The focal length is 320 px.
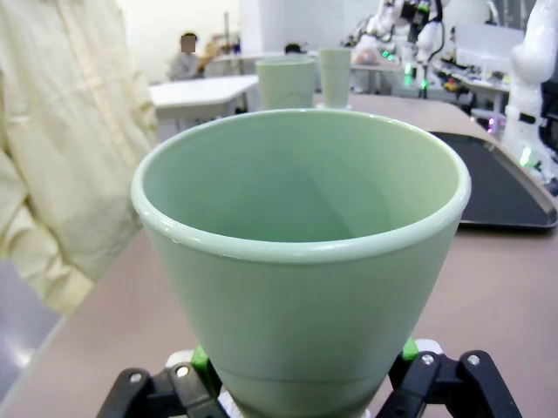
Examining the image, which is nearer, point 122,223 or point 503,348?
point 503,348

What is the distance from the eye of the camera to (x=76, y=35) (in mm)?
401

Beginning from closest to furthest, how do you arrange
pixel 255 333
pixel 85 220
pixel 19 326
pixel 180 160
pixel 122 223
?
pixel 255 333 < pixel 180 160 < pixel 85 220 < pixel 122 223 < pixel 19 326

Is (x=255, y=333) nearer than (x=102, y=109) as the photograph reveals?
Yes

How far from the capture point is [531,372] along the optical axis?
164 mm

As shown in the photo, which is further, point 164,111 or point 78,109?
point 164,111

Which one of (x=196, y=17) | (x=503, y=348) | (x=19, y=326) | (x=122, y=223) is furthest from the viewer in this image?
(x=196, y=17)

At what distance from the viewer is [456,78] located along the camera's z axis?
6.667ft

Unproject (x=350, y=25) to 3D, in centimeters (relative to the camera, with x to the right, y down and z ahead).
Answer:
(102.2, -273.8, 395.6)

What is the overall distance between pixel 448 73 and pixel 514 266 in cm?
253.6

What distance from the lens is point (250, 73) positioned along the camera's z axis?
11.048ft

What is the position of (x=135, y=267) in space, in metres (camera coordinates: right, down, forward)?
(-0.150, 0.055, 0.303)

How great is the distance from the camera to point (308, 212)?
0.14m

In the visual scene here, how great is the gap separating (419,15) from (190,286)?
909 mm

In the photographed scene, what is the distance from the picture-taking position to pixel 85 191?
46.1 cm

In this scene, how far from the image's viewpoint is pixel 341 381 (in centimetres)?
8.5

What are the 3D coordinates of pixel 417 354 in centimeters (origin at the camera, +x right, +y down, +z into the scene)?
(5.0, 5.2, 10.2)

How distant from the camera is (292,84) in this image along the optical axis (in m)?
0.41

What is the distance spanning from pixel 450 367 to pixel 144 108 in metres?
0.73

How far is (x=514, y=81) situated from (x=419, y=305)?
3.096ft

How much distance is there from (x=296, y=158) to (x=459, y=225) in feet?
0.93

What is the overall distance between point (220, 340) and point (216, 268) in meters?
0.03

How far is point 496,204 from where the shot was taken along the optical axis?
1.187 ft
